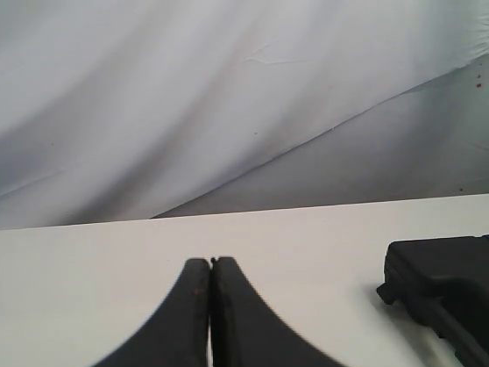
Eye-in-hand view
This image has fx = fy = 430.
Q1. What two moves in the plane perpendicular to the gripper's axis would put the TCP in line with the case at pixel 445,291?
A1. right 0.228 m, down 0.165 m

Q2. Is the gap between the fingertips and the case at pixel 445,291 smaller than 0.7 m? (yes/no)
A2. yes

